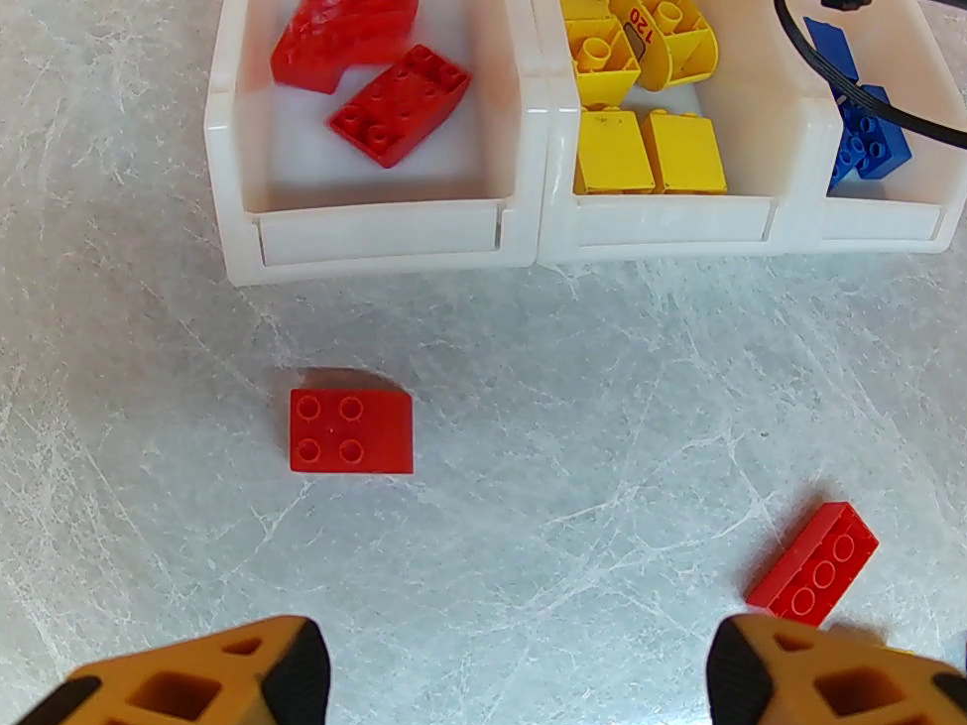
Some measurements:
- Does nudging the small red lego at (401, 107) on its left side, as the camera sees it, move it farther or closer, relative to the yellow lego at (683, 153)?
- Closer
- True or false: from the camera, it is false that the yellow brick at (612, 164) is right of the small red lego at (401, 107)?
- False
